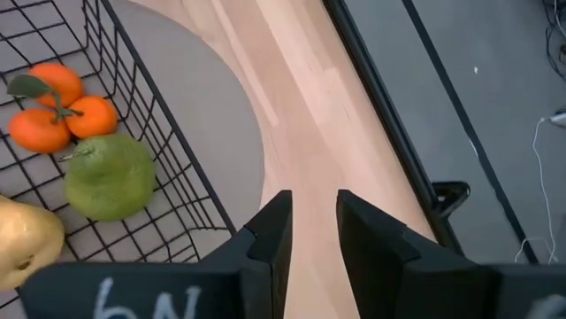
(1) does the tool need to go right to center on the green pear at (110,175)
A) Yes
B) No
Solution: B
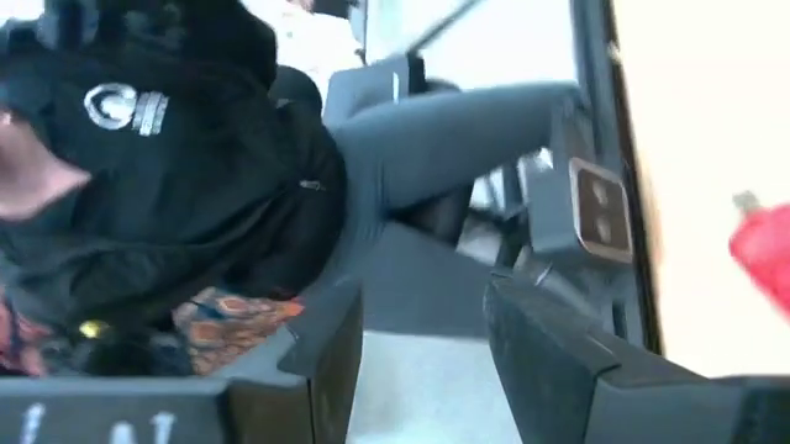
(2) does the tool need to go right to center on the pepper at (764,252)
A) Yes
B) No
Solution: A
